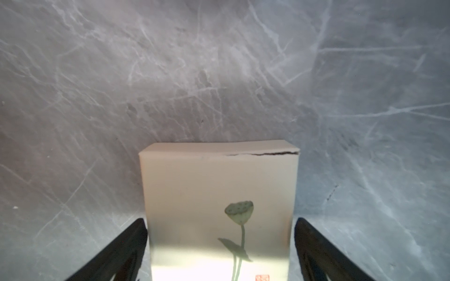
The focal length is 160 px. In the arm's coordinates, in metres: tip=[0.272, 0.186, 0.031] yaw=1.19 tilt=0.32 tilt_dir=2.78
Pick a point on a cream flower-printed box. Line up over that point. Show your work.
Cream flower-printed box: at (219, 190)
Going straight down, the gripper lands at: (221, 227)
Error right in the image ≈ -0.001 m
Error up in the image ≈ 0.023 m
Image right, in the arm's axes = (cos(yaw), sin(yaw)) = (cos(1.19), sin(1.19)) = (0.372, 0.928)
Image up, in the arm's axes = (-sin(yaw), cos(yaw)) = (-0.928, 0.372)
Move = error right * image right + error up * image up = -0.001 * (0.372, 0.928) + 0.023 * (-0.928, 0.372) = (-0.022, 0.008) m
New position = tip + move = (0.272, 0.186) + (-0.022, 0.008) = (0.250, 0.194) m
Distance to move = sqrt((-0.022)^2 + 0.008^2) = 0.023 m
Lined up before moving (within 0.02 m)? 0.023 >= 0.02, so no
